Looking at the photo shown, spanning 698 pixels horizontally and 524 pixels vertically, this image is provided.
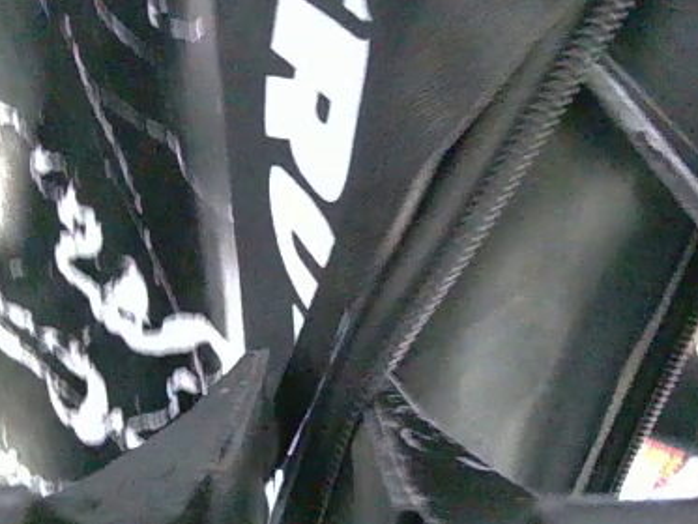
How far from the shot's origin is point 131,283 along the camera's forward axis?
0.282 m

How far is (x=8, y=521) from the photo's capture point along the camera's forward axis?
3.8cm

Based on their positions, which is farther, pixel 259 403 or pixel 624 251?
pixel 624 251

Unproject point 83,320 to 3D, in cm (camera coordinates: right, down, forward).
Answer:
(-10.1, 2.3, 27.3)

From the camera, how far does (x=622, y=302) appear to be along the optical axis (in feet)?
0.490

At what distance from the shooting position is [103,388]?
0.280 m

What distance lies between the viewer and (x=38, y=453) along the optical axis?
268mm

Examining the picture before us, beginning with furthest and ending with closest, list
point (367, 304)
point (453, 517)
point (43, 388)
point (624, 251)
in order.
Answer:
point (43, 388) → point (624, 251) → point (367, 304) → point (453, 517)

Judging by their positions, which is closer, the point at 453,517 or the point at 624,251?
the point at 453,517

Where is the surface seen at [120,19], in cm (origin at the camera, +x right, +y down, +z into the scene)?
(-8.5, -9.0, 26.8)

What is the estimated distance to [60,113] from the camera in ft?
0.852

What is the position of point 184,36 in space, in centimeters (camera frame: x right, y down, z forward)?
(-6.4, -8.8, 28.2)

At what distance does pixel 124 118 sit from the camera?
0.896ft

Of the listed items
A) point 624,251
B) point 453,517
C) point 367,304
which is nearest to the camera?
point 453,517

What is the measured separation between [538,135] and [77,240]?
0.682ft

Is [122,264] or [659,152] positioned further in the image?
[122,264]

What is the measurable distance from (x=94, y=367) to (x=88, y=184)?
71 mm

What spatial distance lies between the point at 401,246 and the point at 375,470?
3.5cm

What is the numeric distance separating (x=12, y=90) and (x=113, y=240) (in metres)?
0.064

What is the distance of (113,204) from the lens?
274 millimetres

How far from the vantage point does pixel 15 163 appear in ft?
0.830

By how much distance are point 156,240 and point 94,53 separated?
0.073 meters

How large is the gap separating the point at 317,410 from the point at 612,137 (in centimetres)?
7.1
